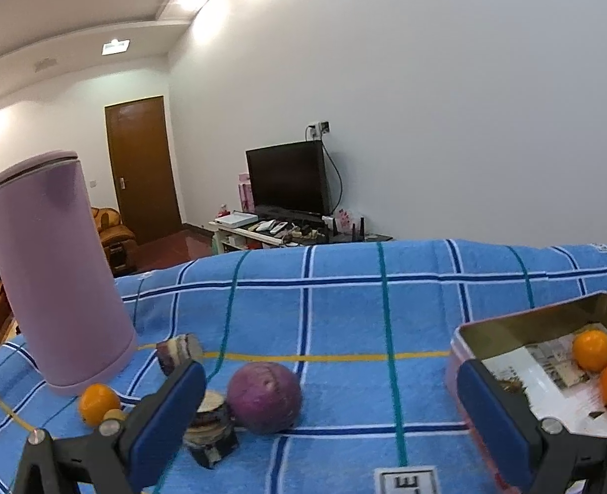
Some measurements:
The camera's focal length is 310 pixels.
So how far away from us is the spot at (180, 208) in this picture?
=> 426 centimeters
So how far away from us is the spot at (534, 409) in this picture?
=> 15 centimeters
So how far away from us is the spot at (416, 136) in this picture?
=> 130 centimeters
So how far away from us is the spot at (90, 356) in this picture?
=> 23 centimeters
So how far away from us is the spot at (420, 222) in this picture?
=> 142 centimeters
